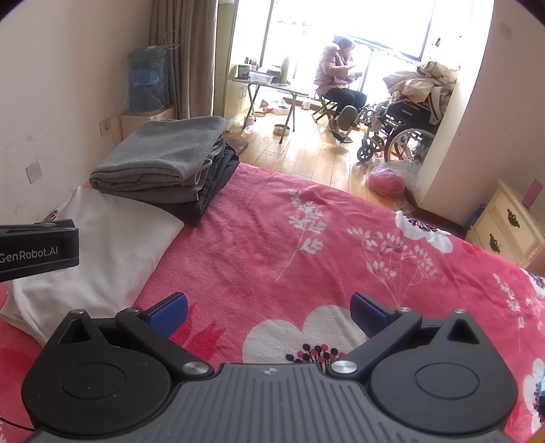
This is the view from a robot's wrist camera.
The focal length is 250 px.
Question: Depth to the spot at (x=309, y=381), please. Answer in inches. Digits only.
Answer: 2.1

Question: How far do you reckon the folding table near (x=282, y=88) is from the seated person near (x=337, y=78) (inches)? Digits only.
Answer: 40.5

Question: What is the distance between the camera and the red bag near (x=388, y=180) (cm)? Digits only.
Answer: 155.2

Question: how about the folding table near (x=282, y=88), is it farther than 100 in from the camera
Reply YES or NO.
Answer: NO

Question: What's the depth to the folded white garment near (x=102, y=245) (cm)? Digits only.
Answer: 27.8

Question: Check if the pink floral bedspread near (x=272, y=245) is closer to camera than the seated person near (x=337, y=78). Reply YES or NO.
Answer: YES

